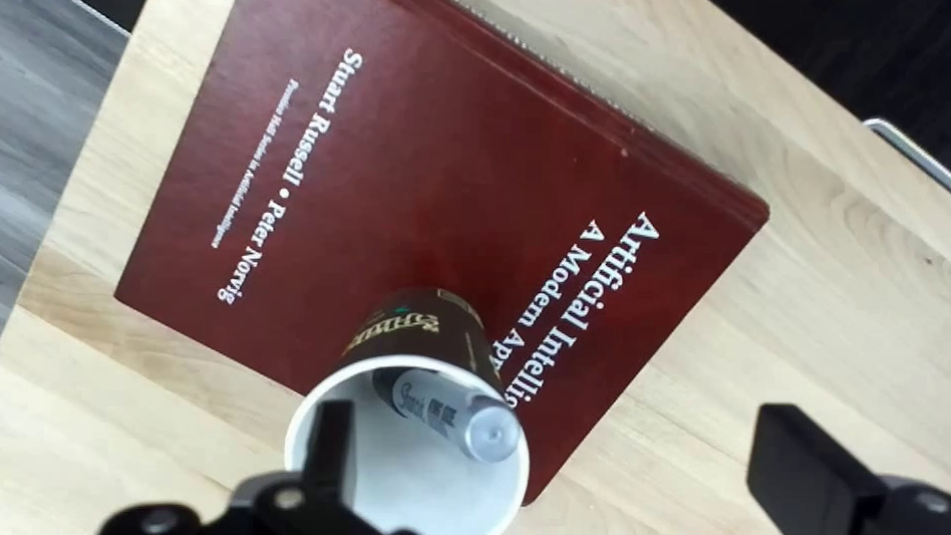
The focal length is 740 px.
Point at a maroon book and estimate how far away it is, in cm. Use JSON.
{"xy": [373, 190], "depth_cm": 33.2}
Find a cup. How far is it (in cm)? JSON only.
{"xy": [423, 330], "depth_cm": 28.0}
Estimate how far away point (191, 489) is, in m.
0.46
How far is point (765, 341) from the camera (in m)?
0.39
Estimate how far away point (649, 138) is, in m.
0.32
